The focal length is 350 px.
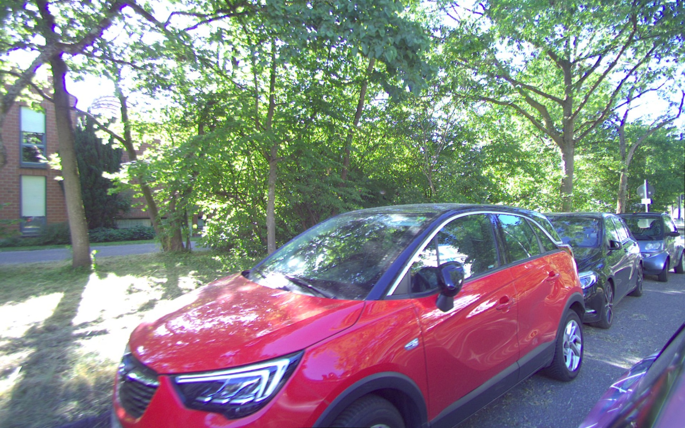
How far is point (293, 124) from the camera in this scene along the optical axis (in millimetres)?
5660

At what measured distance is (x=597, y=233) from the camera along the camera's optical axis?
17.2 feet

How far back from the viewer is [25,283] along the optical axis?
624 centimetres

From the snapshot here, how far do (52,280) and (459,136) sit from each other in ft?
34.4

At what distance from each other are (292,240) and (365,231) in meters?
0.82

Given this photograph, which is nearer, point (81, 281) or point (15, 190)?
point (81, 281)

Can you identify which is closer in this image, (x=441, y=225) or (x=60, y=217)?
(x=441, y=225)

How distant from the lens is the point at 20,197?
14.6 metres

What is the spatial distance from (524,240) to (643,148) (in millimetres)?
30408

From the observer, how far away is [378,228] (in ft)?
8.09

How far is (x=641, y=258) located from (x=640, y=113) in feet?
78.5

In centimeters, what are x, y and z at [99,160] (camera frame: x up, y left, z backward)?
(208, 1049, -1557)

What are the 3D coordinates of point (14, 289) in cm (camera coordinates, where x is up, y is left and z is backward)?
(-123, 517, -567)

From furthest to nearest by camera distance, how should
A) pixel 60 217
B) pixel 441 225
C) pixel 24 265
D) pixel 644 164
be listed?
1. pixel 644 164
2. pixel 60 217
3. pixel 24 265
4. pixel 441 225

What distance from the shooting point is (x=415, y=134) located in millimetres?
10591

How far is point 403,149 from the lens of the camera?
42.0 feet

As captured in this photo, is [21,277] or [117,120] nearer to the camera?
[21,277]

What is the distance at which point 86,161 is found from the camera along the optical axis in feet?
50.2

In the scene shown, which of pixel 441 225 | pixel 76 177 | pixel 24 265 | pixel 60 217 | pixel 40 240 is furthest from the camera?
pixel 60 217

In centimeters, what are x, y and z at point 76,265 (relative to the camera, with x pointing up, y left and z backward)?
(-116, 569, -769)

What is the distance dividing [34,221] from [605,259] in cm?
1959

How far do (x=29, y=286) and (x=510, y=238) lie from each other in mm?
7238

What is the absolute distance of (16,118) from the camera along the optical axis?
14.5 metres
